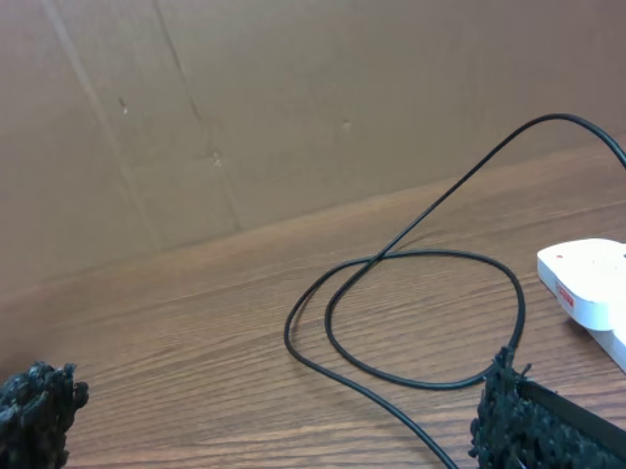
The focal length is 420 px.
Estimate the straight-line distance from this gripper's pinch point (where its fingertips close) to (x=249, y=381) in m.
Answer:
0.289

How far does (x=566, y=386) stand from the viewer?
0.286 metres

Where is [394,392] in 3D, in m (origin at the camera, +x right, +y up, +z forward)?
(0.059, -0.116, 0.315)

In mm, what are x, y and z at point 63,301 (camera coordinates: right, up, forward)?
(-377, -102, 610)

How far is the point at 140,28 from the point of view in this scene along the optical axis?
0.534m

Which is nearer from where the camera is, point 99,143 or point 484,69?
point 484,69

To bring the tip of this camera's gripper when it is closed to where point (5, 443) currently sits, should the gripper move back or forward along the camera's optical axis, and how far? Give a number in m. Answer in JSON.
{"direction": "back", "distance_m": 0.027}

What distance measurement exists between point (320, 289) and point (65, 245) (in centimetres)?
47.6

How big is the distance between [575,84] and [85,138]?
672 millimetres

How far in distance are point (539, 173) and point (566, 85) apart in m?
0.122

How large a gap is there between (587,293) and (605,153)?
1.155 feet

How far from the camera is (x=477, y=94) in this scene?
0.567 m

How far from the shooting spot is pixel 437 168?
61.2 cm

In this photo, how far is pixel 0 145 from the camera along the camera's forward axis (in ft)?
1.976

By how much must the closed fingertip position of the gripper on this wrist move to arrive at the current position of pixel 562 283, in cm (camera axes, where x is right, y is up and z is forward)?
(18.2, 0.0, 21.5)

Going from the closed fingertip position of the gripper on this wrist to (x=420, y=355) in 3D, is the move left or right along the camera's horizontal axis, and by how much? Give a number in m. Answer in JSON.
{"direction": "right", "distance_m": 0.092}

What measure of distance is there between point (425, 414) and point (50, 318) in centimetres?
52.9

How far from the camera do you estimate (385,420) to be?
29.7 centimetres

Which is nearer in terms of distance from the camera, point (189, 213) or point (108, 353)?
point (108, 353)

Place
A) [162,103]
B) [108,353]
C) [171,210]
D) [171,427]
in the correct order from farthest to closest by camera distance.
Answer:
[171,210] > [162,103] > [108,353] > [171,427]

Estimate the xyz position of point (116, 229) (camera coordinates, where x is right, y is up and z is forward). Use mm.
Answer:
(-318, 7, 663)

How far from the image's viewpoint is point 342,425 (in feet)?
0.991

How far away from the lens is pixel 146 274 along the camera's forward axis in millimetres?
611

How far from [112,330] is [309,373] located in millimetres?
281

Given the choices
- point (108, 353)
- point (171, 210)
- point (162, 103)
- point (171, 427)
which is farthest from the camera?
point (171, 210)

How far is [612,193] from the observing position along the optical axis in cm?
46.7
